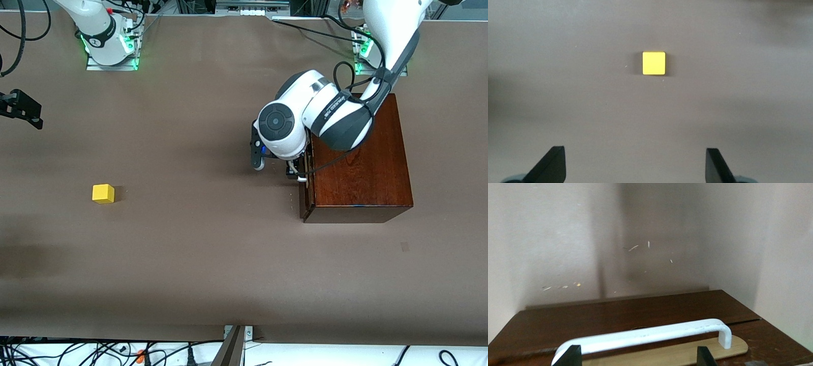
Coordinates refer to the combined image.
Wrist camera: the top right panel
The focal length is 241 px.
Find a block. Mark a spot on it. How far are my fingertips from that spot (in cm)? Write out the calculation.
Where the fingertips would meet: pixel (637, 154), depth ~ 16.4 cm
Block: pixel (654, 62), depth ~ 53.9 cm
Ahead = object depth - fingertip depth = 53.9 - 16.4 = 37.5 cm
Right of the fingertips ~ 1.2 cm
Down from the fingertips ~ -6.8 cm
Distance = sqrt(ahead**2 + right**2 + down**2) = sqrt(37.5**2 + 1.2**2 + (-6.8)**2) = 38.1 cm
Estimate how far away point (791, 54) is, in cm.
57.3
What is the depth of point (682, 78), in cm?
58.7
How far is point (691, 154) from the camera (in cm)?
60.9
